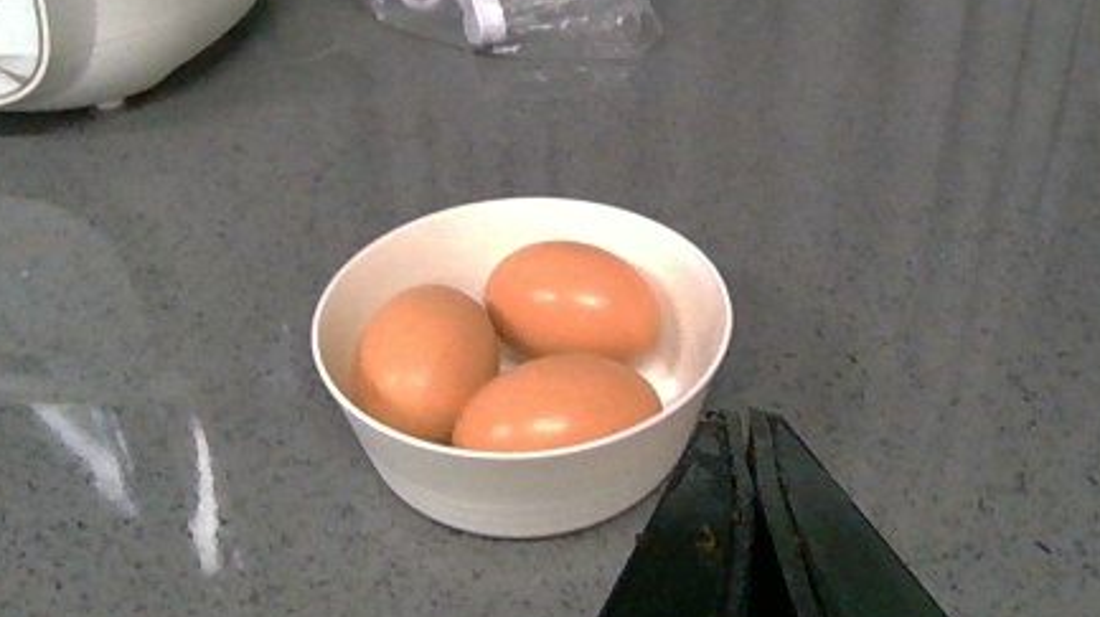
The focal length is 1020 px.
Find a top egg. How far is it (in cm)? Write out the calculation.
Location: (560, 298)
Edge pixels: (485, 296), (658, 304)
Size in pixels = √((658 − 485)² + (304 − 296)²) = 173 px
True size ≈ 5.5 cm
Depth = focal length × true size ÷ size in pixels = 1020 × 5.5 ÷ 173 = 32.4 cm
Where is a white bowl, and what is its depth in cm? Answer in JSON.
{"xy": [565, 488], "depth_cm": 25.8}
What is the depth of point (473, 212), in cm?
33.9
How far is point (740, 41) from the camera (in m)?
0.599
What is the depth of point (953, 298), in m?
0.381
